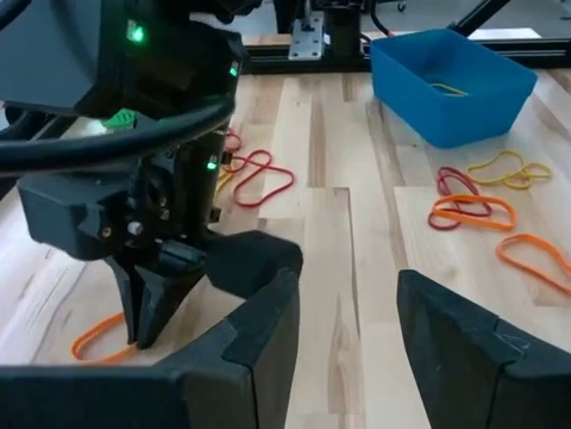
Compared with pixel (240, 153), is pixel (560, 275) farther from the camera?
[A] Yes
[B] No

[B]

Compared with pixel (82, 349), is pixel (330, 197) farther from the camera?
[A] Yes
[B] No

[A]

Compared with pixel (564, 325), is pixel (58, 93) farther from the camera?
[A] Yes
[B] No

[B]

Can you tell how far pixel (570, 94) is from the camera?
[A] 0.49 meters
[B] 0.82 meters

[A]

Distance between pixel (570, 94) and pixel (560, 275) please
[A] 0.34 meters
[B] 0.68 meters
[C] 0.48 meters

[A]

